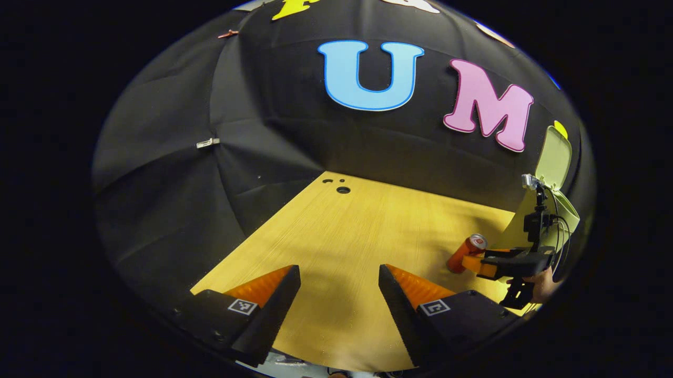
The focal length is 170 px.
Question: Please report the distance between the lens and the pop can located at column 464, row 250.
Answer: 27.5 cm

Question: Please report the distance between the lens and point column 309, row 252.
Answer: 36.8 cm

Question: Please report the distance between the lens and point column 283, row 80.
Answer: 48.4 cm

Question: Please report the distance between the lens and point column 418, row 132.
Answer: 47.4 cm

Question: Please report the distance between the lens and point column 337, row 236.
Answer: 42.3 cm

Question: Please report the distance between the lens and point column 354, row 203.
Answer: 56.2 cm

